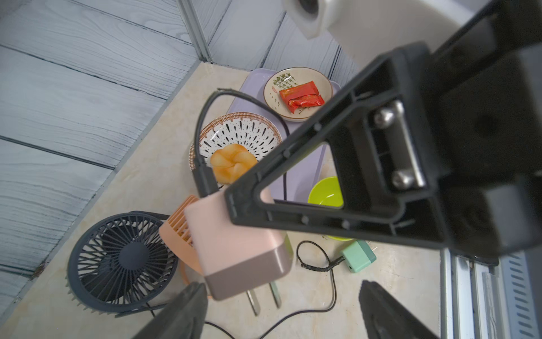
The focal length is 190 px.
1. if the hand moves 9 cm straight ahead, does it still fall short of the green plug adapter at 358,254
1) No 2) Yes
2)
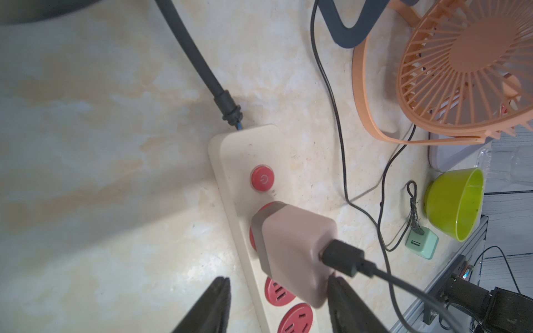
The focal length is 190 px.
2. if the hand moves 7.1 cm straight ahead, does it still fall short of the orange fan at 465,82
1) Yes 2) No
1)
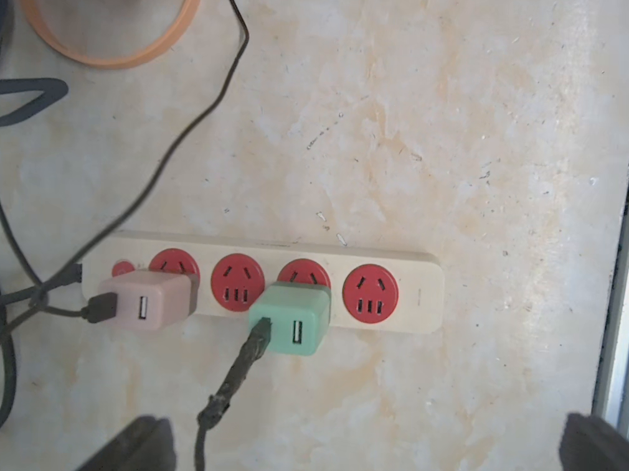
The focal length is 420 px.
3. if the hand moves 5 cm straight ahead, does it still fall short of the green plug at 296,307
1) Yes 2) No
1)
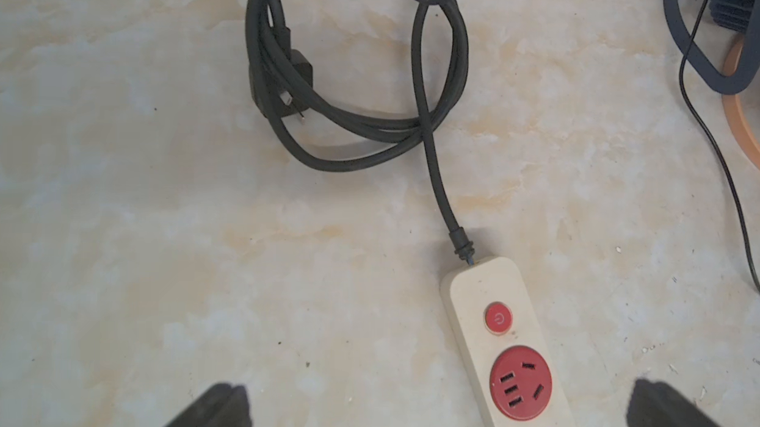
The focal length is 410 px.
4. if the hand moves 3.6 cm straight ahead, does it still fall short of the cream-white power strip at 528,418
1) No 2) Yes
2)
